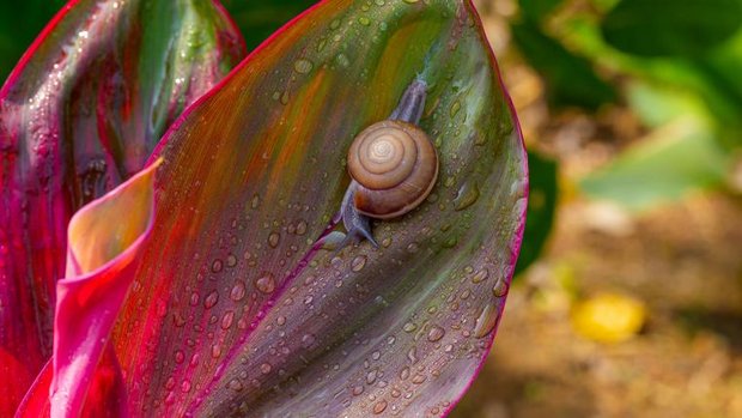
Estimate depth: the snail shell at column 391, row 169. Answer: 30.4 cm
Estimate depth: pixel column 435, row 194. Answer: 30.9 cm
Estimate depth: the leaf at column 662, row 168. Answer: 77.3 cm
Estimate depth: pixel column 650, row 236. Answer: 83.3 cm
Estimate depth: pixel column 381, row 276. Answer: 30.9 cm
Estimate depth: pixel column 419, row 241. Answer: 30.8 cm
